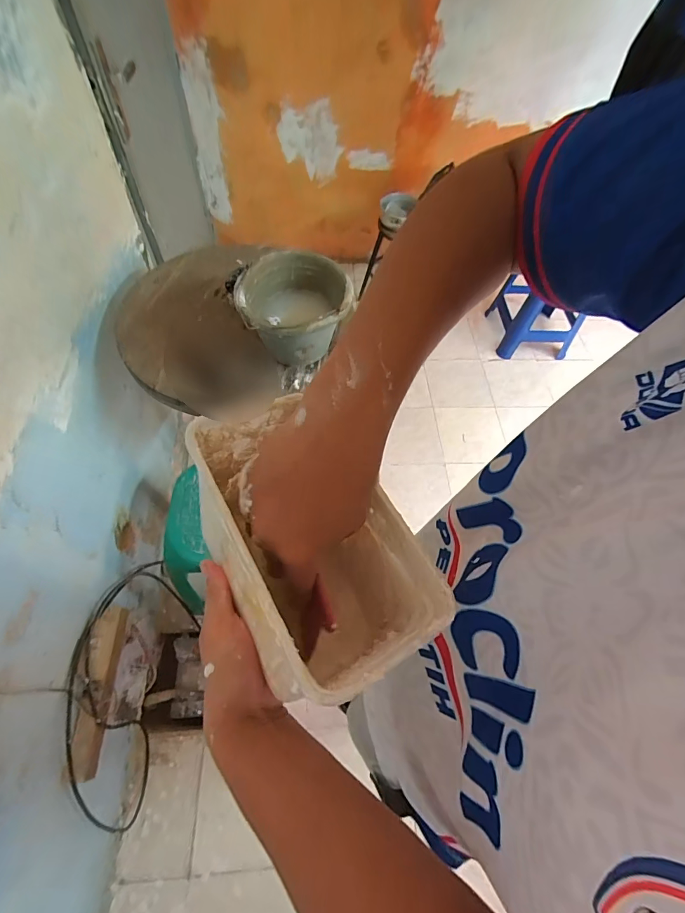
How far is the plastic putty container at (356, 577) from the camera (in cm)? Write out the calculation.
Endpoints: (202, 417), (331, 706)
Physical size ≈ 23.8 cm
Size in the image = √((331 − 202)² + (706 − 417)²) = 316 px
Focal length ≈ 400 px
Distance from the camera = focal length × physical size / size in the image = 400 × 23.8 / 316 = 30.1 cm
